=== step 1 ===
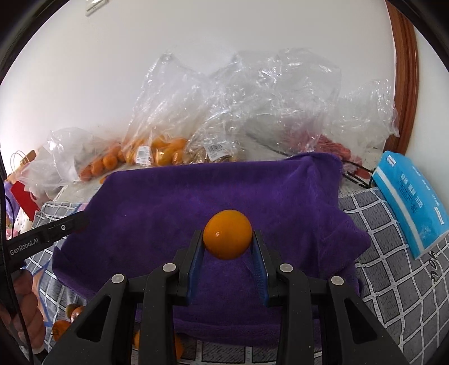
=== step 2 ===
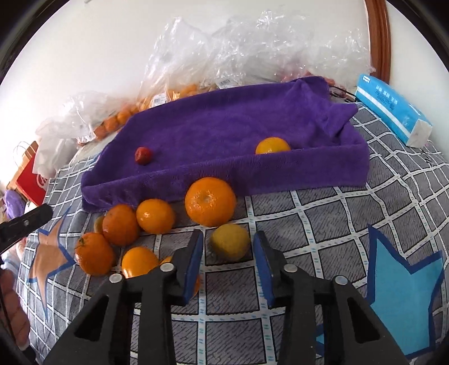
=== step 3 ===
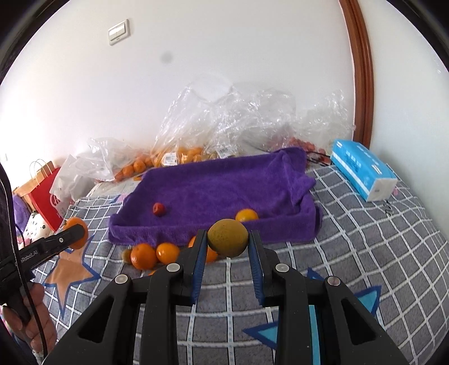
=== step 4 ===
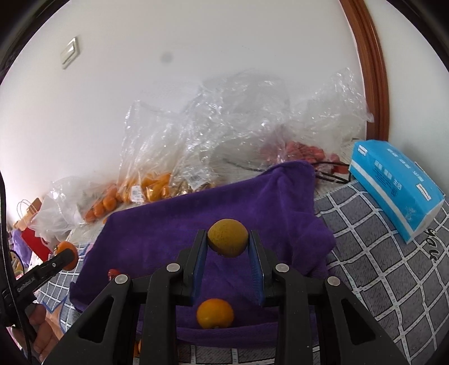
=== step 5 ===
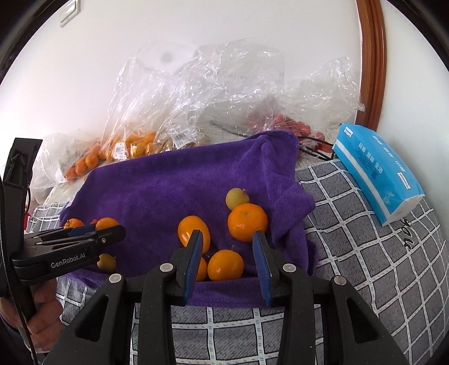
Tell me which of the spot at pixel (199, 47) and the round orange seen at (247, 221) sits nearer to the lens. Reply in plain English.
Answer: Should be the round orange seen at (247, 221).
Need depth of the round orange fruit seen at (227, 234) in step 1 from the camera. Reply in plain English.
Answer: About 4.0 inches from the camera.
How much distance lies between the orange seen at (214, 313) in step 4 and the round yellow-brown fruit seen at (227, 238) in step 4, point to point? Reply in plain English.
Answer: I'd say 3.0 inches.
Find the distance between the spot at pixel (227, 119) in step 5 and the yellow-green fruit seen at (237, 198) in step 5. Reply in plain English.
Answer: Roughly 5.9 inches in a straight line.
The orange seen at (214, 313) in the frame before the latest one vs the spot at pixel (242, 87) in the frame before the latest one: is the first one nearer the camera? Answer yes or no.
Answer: yes
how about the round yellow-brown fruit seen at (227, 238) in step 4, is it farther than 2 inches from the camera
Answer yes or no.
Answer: yes
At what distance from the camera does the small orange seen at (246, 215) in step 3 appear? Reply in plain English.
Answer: Somewhere near 9.4 inches.
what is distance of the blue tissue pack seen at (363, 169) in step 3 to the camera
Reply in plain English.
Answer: It's 9.7 inches away.
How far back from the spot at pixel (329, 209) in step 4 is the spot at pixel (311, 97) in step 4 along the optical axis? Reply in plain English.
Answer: The spot at pixel (311, 97) in step 4 is farther by 4.8 inches.
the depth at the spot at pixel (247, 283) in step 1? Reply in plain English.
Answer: 5.6 inches from the camera.
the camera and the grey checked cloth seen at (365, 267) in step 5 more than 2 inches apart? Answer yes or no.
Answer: yes
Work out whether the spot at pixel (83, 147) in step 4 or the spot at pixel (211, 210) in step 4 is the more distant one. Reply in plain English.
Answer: The spot at pixel (83, 147) in step 4 is the more distant one.
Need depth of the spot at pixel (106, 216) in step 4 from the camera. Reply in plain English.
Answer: It's 14.6 inches away.
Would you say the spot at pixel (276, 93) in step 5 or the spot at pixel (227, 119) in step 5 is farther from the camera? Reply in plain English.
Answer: I'd go with the spot at pixel (227, 119) in step 5.
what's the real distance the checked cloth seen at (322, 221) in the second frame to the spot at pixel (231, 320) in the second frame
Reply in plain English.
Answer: 3.9 inches
